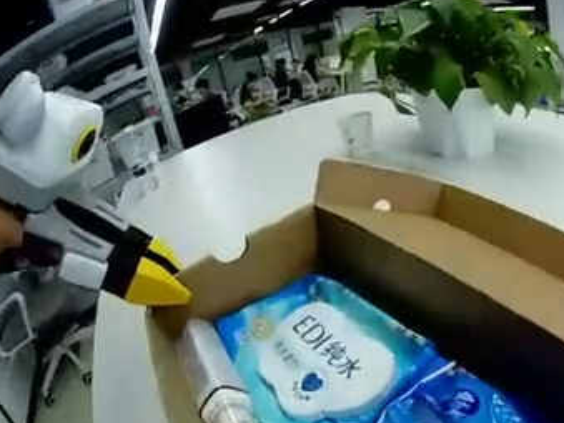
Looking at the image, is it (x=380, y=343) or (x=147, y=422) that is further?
(x=147, y=422)

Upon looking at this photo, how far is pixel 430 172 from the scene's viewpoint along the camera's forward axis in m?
0.523

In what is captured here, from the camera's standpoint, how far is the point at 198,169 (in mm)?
1037

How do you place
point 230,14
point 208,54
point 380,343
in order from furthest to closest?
point 208,54
point 230,14
point 380,343

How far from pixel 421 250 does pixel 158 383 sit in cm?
16.4

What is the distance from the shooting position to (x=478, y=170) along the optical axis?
490 mm

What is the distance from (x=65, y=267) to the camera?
0.189 m

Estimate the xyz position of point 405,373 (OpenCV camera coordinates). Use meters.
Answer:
(0.065, 0.086, 0.165)

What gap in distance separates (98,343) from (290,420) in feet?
1.012

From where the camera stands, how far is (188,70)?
5.953m

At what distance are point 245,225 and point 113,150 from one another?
177.5 centimetres

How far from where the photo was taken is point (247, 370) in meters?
0.233

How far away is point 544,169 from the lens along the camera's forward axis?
0.451 m

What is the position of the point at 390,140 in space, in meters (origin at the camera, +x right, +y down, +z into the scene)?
(0.229, -0.164, 0.747)

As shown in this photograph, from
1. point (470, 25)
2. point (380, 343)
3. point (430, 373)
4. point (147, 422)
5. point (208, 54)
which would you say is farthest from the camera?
point (208, 54)

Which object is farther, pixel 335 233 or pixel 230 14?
pixel 230 14

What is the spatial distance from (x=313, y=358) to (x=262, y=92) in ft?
19.097

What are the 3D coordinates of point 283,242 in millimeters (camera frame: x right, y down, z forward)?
(1, 25, 281)

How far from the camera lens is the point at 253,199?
2.053 feet

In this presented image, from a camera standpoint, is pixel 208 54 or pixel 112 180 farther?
pixel 208 54

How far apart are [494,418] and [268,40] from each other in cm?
677.7

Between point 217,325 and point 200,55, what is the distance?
6585 mm

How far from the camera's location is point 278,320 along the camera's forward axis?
10.40 inches
